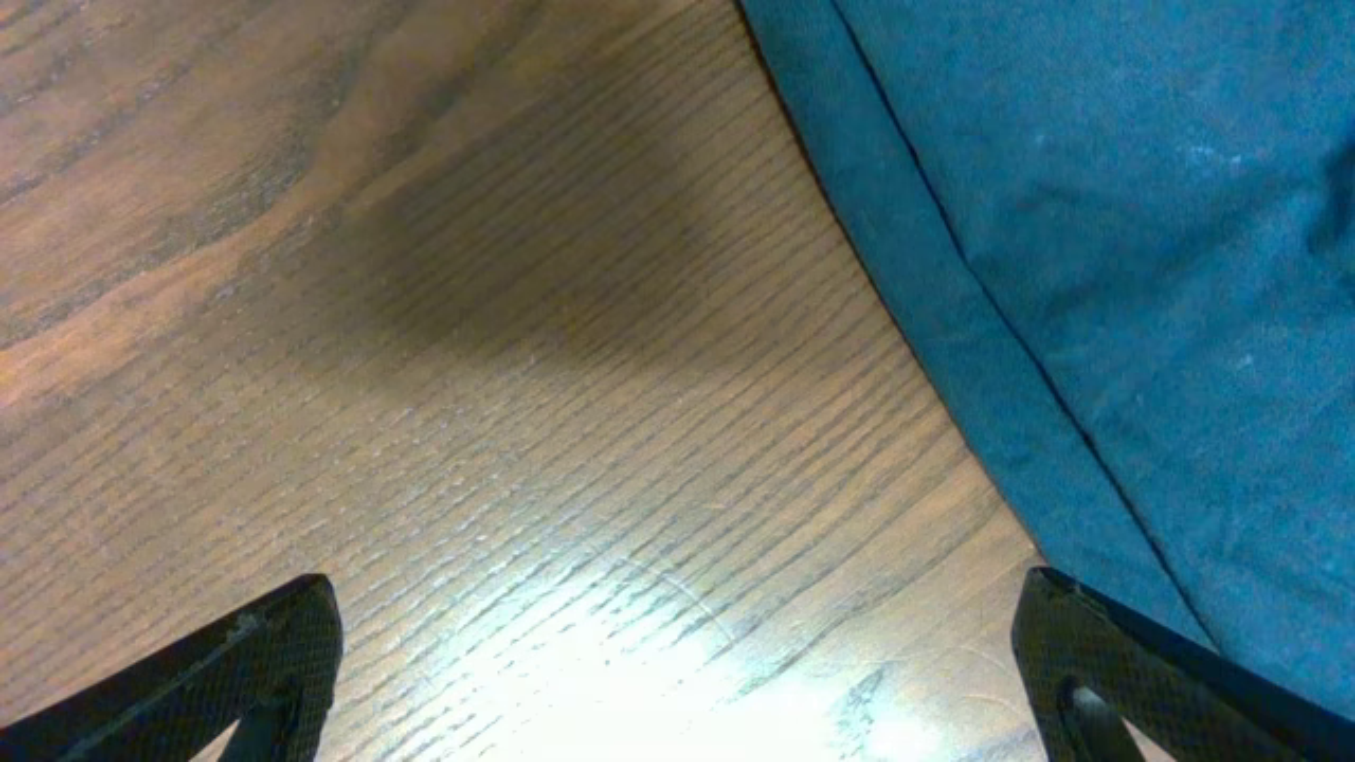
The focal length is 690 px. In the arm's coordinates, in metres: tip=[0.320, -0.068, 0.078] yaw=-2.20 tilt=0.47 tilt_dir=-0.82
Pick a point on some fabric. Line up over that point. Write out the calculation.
Fabric: at (1085, 155)
Going straight down, the gripper lands at: (639, 520)
Error right in the picture ≈ 0.116 m
Error up in the picture ≈ 0.098 m
Picture right, in the arm's axes = (cos(yaw), sin(yaw)) = (cos(-2.20), sin(-2.20)) = (-0.589, -0.808)
Picture up, in the arm's axes = (-sin(yaw), cos(yaw)) = (0.808, -0.589)
Move = error right · picture right + error up · picture up = 0.116 · (-0.589, -0.808) + 0.098 · (0.808, -0.589) = (0.011, -0.151) m
New position = tip + move = (0.320, -0.068) + (0.011, -0.151) = (0.331, -0.219) m
Distance to move = √(0.011² + (-0.151)²) = 0.151 m
Lined up before the move (within 0.02 m)? 0.151 ≥ 0.02, so no
